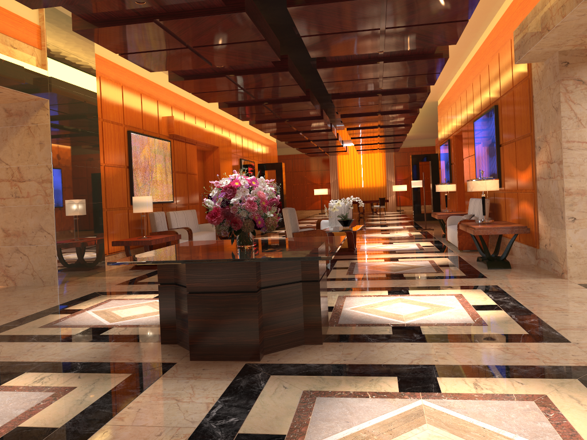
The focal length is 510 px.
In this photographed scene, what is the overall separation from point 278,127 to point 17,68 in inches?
368

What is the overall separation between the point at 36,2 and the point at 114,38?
4.24 feet

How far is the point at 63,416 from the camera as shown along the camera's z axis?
279 cm

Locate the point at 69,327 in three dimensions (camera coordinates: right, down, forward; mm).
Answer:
(-2140, 1219, 4844)

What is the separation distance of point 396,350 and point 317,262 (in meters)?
0.86

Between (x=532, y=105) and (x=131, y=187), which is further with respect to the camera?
(x=131, y=187)

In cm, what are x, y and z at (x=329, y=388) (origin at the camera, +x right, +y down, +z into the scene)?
(22, 112, 302)

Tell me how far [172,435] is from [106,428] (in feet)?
1.28

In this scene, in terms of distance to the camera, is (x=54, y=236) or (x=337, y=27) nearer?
(x=337, y=27)

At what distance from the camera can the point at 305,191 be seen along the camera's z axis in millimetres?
31424

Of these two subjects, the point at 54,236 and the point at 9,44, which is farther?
the point at 54,236

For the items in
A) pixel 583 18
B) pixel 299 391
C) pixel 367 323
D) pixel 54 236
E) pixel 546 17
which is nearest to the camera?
pixel 299 391

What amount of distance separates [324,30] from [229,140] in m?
10.0

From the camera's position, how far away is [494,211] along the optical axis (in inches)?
374

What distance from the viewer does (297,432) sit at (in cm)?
248

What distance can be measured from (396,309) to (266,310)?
5.67 ft

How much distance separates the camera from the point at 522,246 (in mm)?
7934

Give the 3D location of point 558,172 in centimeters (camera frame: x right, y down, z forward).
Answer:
(325, -33, 624)

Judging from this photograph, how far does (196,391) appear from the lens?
121 inches

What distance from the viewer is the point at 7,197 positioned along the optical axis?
300 inches

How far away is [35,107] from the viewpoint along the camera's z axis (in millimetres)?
7515

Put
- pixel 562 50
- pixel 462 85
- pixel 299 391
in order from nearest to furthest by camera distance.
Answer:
1. pixel 299 391
2. pixel 562 50
3. pixel 462 85

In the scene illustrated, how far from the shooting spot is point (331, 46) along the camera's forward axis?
7295 millimetres
